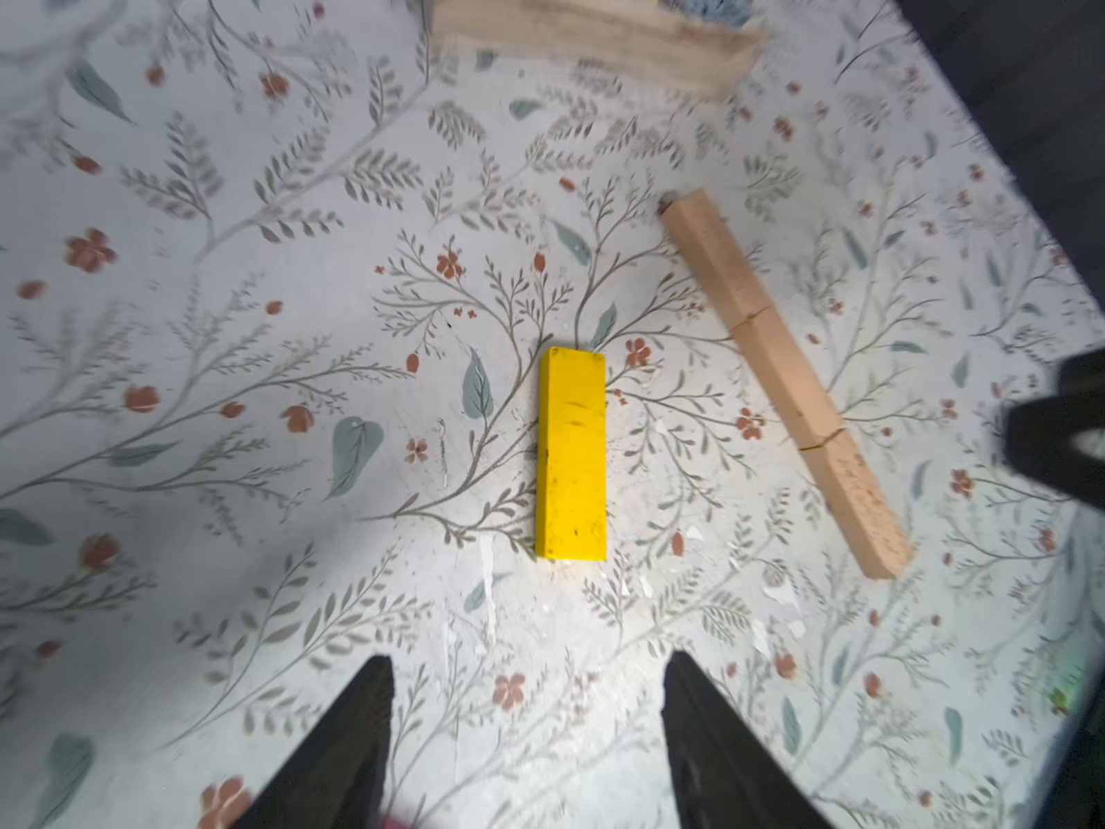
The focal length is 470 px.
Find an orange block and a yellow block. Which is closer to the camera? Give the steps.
Orange block: at (693, 222), depth ≈ 25.8 cm
Yellow block: at (569, 505), depth ≈ 20.1 cm
Comparison: 20.1 < 25.8
Closer to the camera: yellow block
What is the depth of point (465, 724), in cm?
18.5
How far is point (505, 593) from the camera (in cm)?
20.1
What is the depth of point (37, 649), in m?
0.153
